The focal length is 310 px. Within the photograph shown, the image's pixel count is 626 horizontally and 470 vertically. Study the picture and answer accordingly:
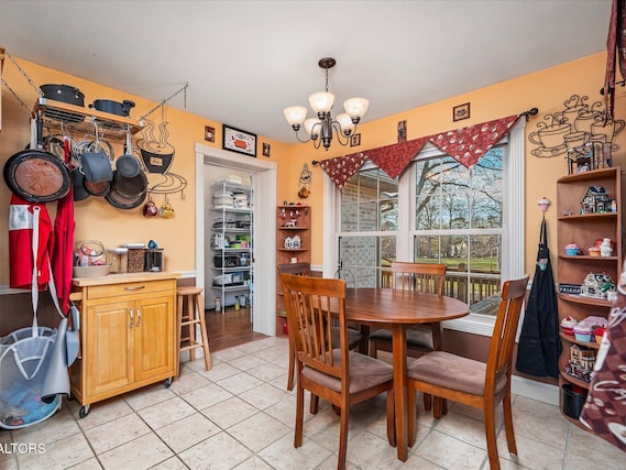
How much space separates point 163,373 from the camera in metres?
2.47

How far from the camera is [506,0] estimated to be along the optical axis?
1.79 m

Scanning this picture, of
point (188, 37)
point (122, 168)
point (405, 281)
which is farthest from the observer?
point (405, 281)

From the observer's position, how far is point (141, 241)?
2.83 metres

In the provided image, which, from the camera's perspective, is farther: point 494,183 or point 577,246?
point 494,183

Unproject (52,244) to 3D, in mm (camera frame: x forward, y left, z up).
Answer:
(2088, 1808, -68)

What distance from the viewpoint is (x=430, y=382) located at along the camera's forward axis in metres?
1.72

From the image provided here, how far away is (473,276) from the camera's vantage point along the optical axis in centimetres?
289

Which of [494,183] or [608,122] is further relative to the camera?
[494,183]

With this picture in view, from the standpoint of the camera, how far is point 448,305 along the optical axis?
2.08 metres

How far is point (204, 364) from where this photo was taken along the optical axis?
118 inches

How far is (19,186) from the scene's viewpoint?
6.45 ft

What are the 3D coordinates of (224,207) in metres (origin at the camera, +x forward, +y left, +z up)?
(5.08, 1.45, 0.45)

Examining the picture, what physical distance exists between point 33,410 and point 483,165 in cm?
388

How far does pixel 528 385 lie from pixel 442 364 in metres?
1.24

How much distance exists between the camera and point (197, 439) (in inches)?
73.8

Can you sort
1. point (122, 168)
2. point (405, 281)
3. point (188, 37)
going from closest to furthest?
point (188, 37), point (122, 168), point (405, 281)

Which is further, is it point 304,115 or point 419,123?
point 419,123

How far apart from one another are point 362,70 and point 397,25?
513 millimetres

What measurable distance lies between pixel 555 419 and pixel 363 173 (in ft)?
8.80

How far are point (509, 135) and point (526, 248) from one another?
929 mm

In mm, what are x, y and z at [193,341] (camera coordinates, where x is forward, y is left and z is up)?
(2961, 1156, -1025)

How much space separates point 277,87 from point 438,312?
2.18 meters
